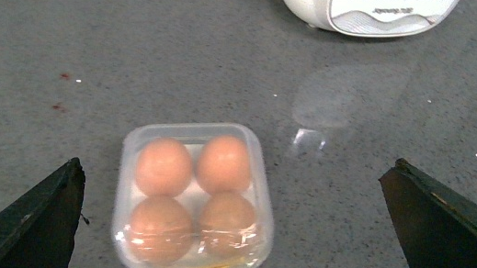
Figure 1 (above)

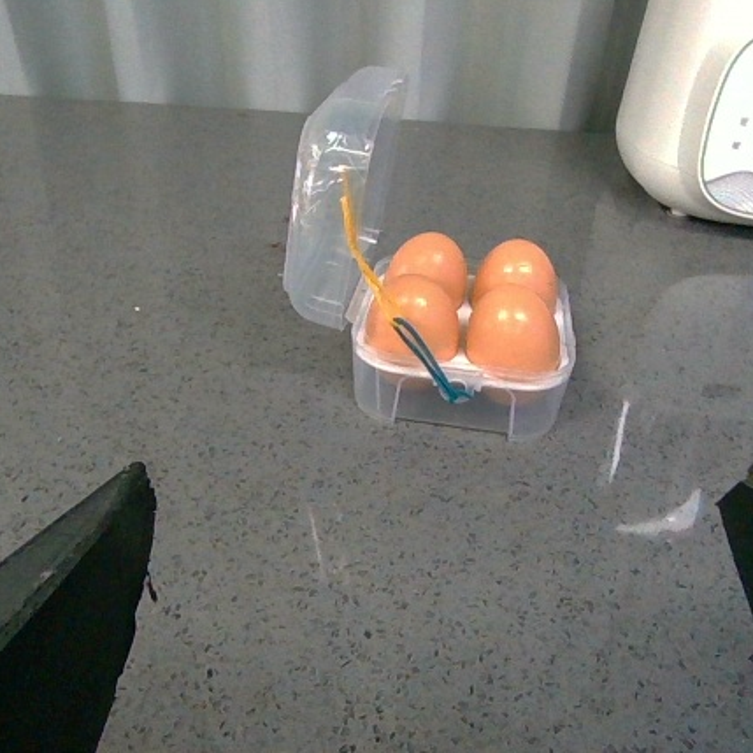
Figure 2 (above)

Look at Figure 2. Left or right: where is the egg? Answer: right
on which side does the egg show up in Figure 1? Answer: left
